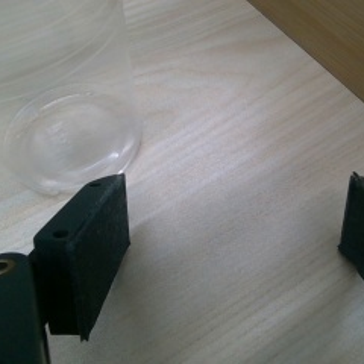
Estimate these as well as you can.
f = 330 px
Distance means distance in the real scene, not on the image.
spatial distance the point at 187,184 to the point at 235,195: 1.7 centimeters.
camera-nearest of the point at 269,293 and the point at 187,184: The point at 269,293.
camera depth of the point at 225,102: 13.3 centimeters.
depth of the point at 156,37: 15.6 centimeters.
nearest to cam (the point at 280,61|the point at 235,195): The point at 235,195.
